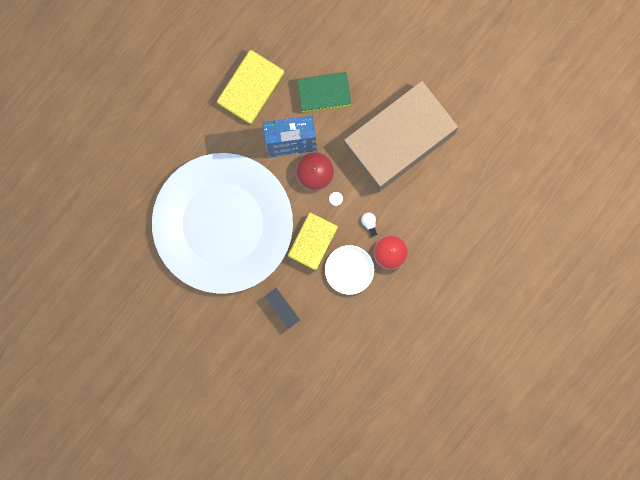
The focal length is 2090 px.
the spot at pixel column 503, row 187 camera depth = 3.72 m.
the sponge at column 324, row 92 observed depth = 3.70 m.
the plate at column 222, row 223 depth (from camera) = 3.72 m.
